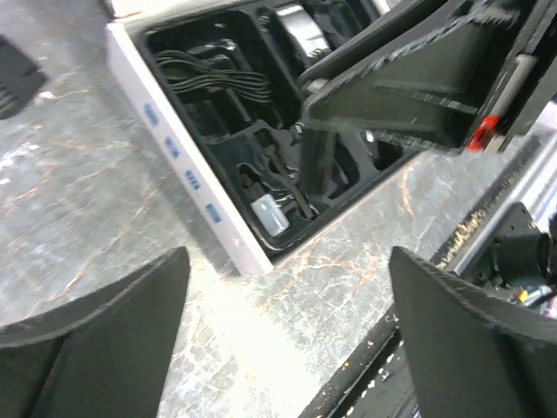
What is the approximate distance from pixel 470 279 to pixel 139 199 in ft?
1.235

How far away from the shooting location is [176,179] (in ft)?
1.053

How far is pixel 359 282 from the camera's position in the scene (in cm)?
37.8

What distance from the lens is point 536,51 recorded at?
152 millimetres

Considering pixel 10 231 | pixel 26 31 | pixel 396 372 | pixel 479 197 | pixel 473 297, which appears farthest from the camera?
pixel 479 197

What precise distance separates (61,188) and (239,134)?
13.7cm

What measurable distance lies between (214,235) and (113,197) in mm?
85

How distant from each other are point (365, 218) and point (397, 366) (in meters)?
0.154

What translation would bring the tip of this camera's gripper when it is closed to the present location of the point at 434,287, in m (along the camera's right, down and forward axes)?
(0.039, 0.003, -0.047)

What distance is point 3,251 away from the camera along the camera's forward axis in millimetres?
260

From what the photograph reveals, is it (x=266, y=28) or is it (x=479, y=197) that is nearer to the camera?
(x=266, y=28)

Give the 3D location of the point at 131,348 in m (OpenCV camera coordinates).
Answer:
(-0.037, 0.035, 0.097)

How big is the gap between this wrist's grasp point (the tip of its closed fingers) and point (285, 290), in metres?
0.201

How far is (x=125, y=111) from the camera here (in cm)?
31.4

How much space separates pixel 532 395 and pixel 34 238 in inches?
11.75

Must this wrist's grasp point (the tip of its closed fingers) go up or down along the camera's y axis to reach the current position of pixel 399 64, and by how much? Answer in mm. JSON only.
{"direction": "up", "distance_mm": 84}

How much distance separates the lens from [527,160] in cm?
56.2

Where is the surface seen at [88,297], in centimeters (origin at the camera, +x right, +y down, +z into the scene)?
(-4.8, 2.2, 9.7)

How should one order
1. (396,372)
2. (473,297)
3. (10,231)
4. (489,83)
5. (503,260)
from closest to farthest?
(473,297) < (489,83) < (10,231) < (396,372) < (503,260)

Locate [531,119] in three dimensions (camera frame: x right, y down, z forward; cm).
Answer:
(11.4, -4.0, 16.4)

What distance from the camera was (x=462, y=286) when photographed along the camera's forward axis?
100mm

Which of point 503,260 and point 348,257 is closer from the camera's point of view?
point 348,257

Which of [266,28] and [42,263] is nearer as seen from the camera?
[42,263]

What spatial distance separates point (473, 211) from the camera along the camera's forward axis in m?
0.479

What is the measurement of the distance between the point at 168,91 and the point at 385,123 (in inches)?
6.52

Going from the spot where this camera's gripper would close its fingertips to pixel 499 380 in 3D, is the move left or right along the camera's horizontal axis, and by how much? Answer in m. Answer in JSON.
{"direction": "right", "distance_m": 0.038}

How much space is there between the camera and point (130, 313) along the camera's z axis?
0.317 feet
